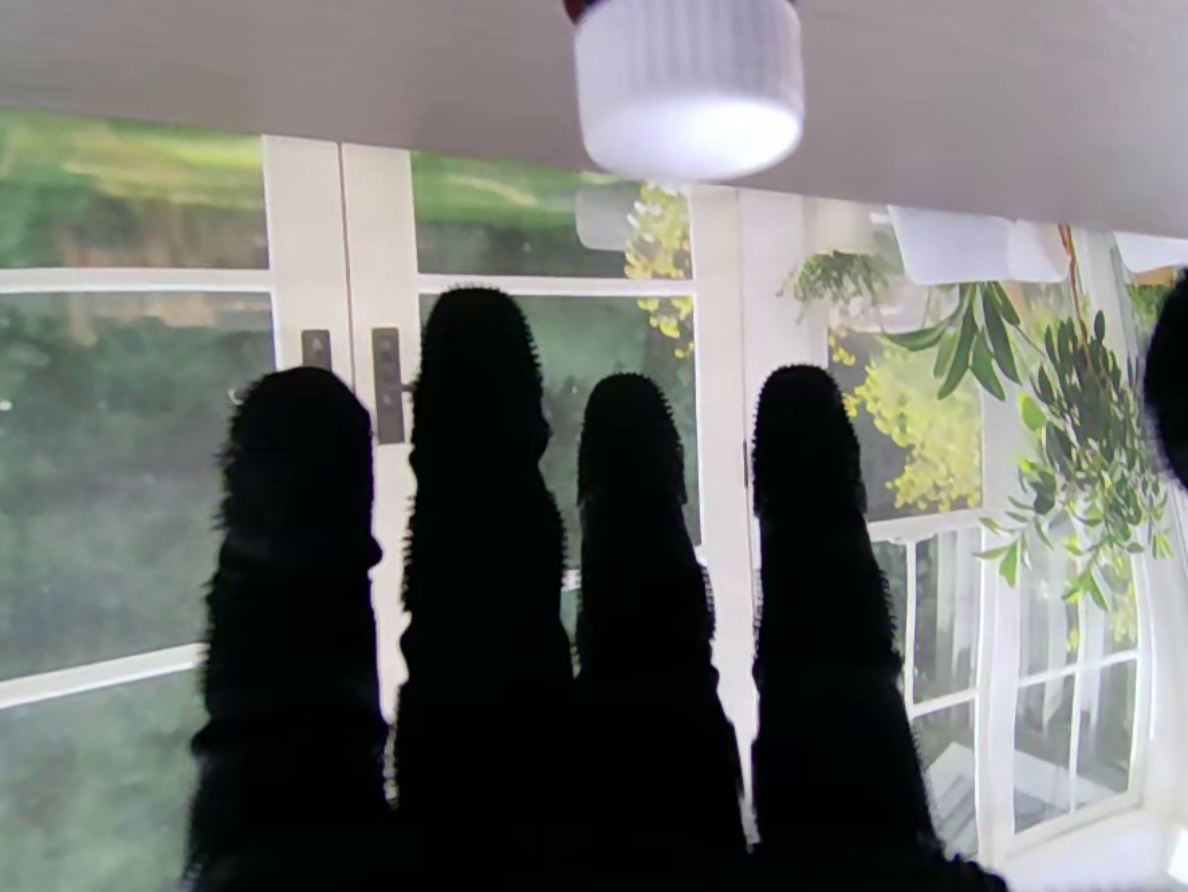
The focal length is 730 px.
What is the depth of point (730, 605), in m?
0.585
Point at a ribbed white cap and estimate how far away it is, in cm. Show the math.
Position in the image: (689, 77)
Edges: (579, 82), (802, 72)
Apparent size = sqrt((802 - 579)^2 + (82 - 72)^2) = 223 px
Physical size: about 2.8 cm
Distance from the camera = focal length * physical size / apparent size = 730 * 2.8 / 223 = 9.2 cm
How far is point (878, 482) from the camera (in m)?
0.647
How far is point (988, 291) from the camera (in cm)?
71.1
